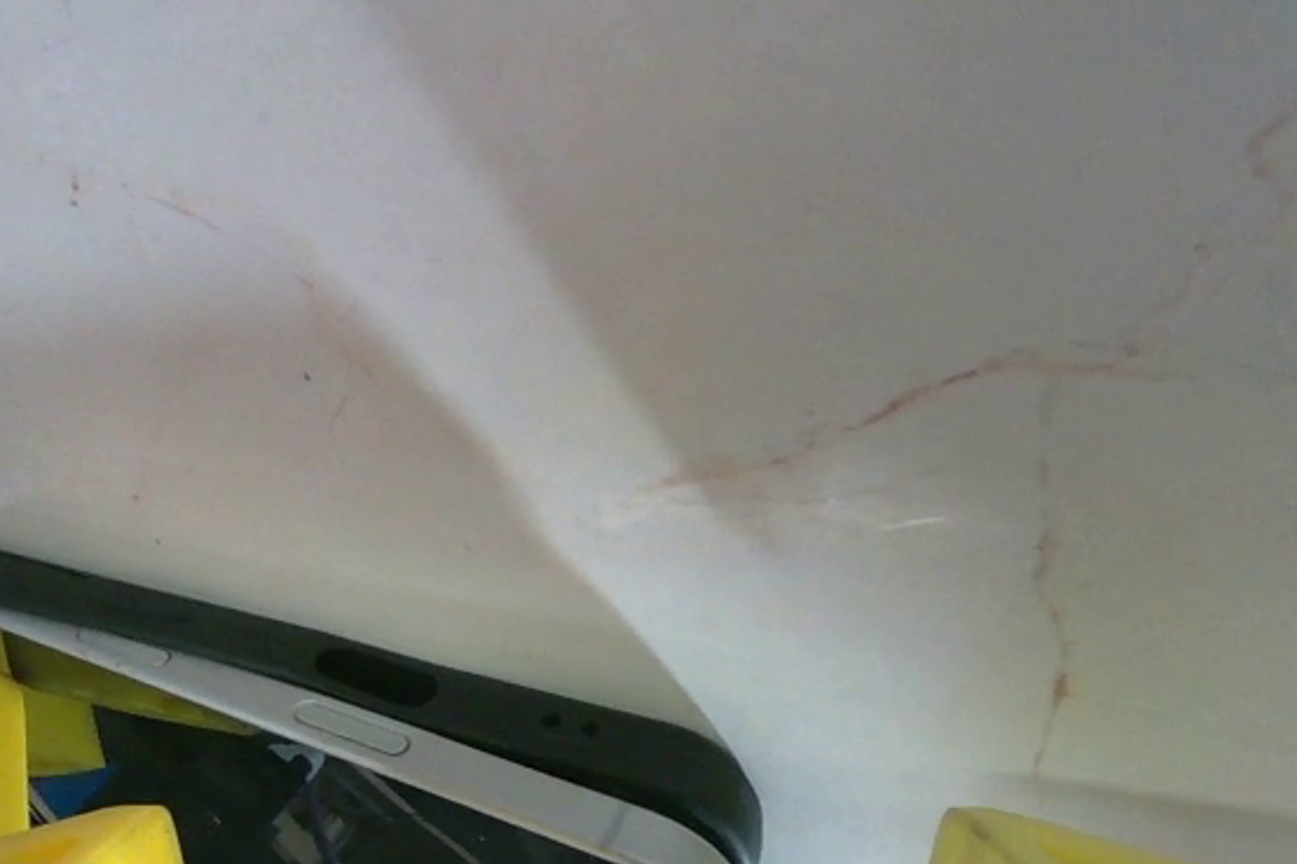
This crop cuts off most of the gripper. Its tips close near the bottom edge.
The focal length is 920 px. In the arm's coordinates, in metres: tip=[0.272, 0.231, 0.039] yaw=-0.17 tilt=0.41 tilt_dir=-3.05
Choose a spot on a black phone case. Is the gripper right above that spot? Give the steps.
Black phone case: at (654, 764)
Where the gripper would land: (620, 726)
Gap right in the image: about 0.005 m
Gap up in the image: about -0.003 m
Image right, in the arm's axes = (cos(yaw), sin(yaw)) = (cos(-0.17), sin(-0.17)) = (0.986, -0.169)
Image up, in the arm's axes = (-sin(yaw), cos(yaw)) = (0.169, 0.986)
Move = gap right * image right + gap up * image up = 0.005 * (0.986, -0.169) + (-0.003) * (0.169, 0.986) = (0.004, -0.004) m
Target = tip + move = (0.272, 0.231) + (0.004, -0.004) = (0.276, 0.227) m
Length of the move = sqrt(0.004^2 + (-0.004)^2) = 0.006 m
Lined up (within 0.02 m)? 0.006 < 0.02, so yes
